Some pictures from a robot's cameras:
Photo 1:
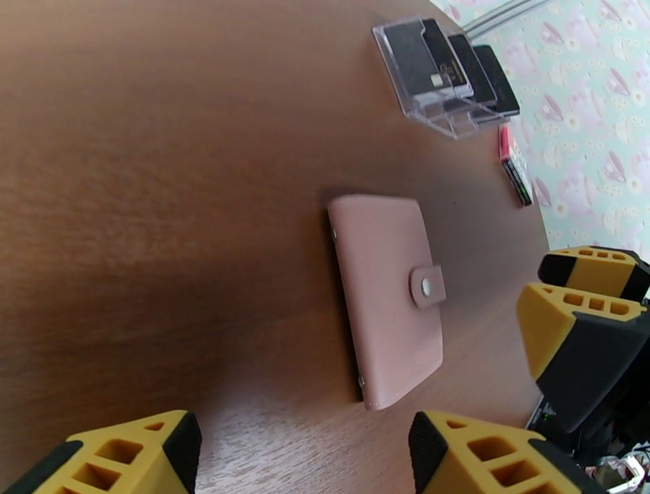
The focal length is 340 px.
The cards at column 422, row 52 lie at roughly 0.248 m from the camera.
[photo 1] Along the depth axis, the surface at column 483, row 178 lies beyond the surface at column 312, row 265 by 0.173 m.
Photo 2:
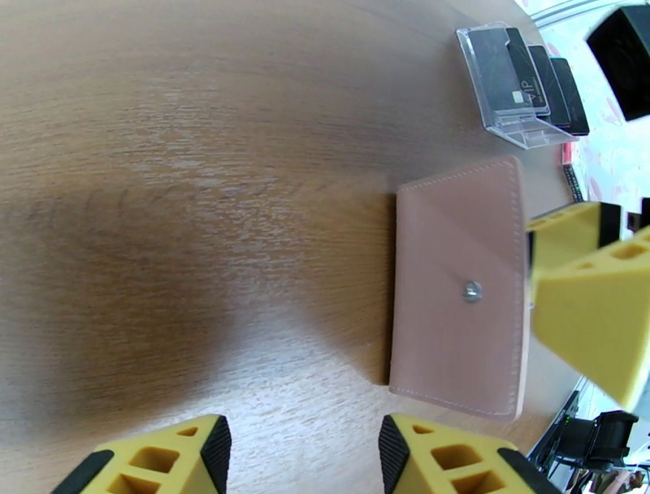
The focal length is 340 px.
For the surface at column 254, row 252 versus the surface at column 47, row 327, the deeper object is the surface at column 254, row 252.
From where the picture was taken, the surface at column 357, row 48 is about 0.170 m away.
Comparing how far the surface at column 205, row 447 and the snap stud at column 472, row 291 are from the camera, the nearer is the surface at column 205, row 447.
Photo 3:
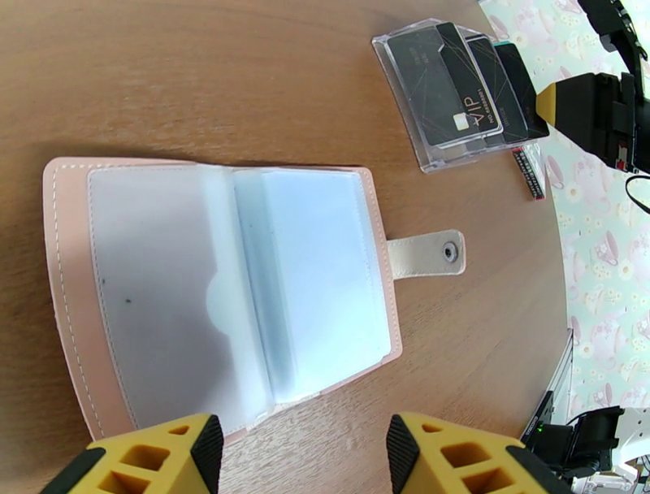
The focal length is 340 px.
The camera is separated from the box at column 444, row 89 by 0.192 m.
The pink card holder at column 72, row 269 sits 0.091 m from the camera.
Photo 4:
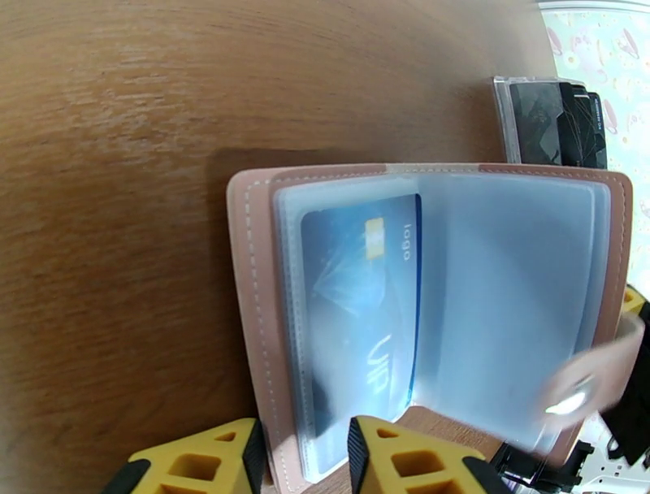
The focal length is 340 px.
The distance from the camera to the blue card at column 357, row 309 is 0.092 m.
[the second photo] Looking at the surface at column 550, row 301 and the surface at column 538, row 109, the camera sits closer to the surface at column 550, row 301.
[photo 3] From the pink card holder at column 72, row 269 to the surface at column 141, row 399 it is 0.049 m.
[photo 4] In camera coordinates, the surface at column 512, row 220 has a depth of 0.087 m.
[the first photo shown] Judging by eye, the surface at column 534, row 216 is 0.474 m from the camera.
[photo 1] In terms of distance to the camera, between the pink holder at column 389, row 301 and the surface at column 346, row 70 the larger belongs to the surface at column 346, row 70.
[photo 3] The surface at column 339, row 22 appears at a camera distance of 0.185 m.
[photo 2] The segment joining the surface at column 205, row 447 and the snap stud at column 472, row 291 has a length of 0.112 m.
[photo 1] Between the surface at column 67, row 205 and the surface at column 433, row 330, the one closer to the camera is the surface at column 67, row 205.
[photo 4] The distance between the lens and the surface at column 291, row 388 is 0.081 m.
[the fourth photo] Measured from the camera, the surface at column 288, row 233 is 0.074 m away.
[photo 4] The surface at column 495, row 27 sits 0.171 m from the camera.
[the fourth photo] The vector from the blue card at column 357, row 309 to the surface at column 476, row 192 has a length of 0.051 m.
